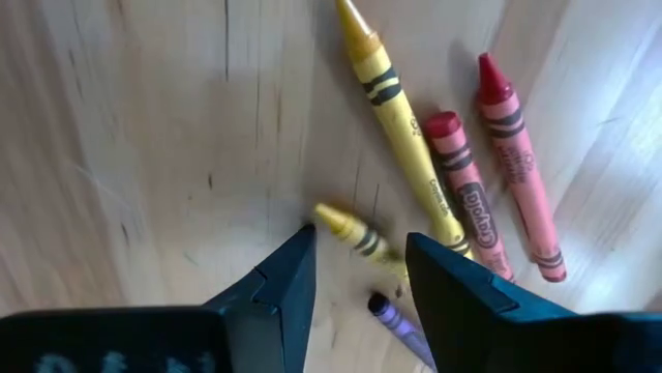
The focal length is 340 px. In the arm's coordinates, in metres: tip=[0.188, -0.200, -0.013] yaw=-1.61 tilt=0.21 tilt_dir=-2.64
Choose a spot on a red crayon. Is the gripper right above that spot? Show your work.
Red crayon: pixel (498, 96)
Where the gripper would land: (370, 244)
Error right in the picture ≈ 0.027 m
Error up in the picture ≈ 0.049 m
Picture right, in the arm's axes = (cos(yaw), sin(yaw)) = (cos(-1.61), sin(-1.61)) = (-0.039, -0.999)
Picture up, in the arm's axes = (-sin(yaw), cos(yaw)) = (0.999, -0.039)
Move = error right × picture right + error up × picture up = 0.027 × (-0.039, -0.999) + 0.049 × (0.999, -0.039) = (0.048, -0.029) m
Goal = tip + move = (0.188, -0.200) + (0.048, -0.029) = (0.236, -0.229) m
Length of the move = √(0.048² + (-0.029)²) = 0.056 m
Lined up (within 0.02 m)? 0.056 ≥ 0.02, so no
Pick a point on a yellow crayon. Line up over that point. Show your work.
Yellow crayon: pixel (373, 68)
Where the gripper would land: (370, 244)
Error right in the picture ≈ -0.003 m
Error up in the picture ≈ 0.056 m
Picture right, in the arm's axes = (cos(yaw), sin(yaw)) = (cos(-1.61), sin(-1.61)) = (-0.039, -0.999)
Picture up, in the arm's axes = (-sin(yaw), cos(yaw)) = (0.999, -0.039)
Move = error right × picture right + error up × picture up = -0.003 × (-0.039, -0.999) + 0.056 × (0.999, -0.039) = (0.056, 0.001) m
Goal = tip + move = (0.188, -0.200) + (0.056, 0.001) = (0.244, -0.199) m
Length of the move = √(0.056² + 0.001²) = 0.056 m
Lined up before the move (within 0.02 m)? 0.056 ≥ 0.02, so no
